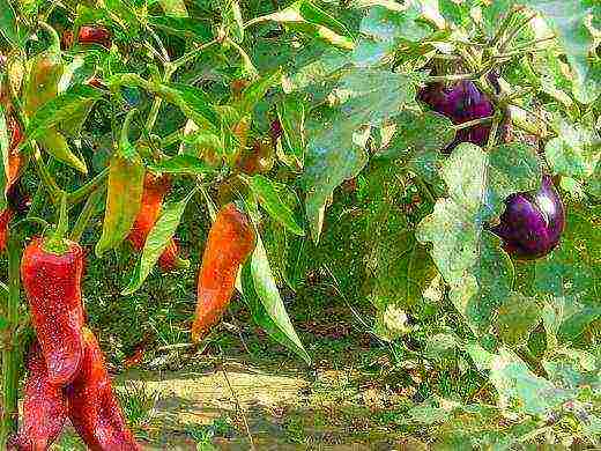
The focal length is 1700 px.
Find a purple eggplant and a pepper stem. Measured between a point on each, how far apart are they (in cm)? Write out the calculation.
Purple eggplant: at (532, 222), depth ~ 138.9 cm
Pepper stem: at (59, 231), depth ~ 139.0 cm
Gap across the image ~ 38.6 cm
Depth gap = 139.0 - 138.9 = 0.1 cm
Straight-line distance = sqrt(gap across the image**2 + depth gap**2) = sqrt(38.6**2 + 0.1**2) = 38.6 cm
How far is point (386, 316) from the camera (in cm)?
166.5
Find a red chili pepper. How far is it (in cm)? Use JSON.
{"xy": [56, 305], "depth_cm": 145.0}
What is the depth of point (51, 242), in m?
1.407
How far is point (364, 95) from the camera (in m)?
1.286
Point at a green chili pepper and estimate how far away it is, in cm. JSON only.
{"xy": [121, 193], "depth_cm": 131.4}
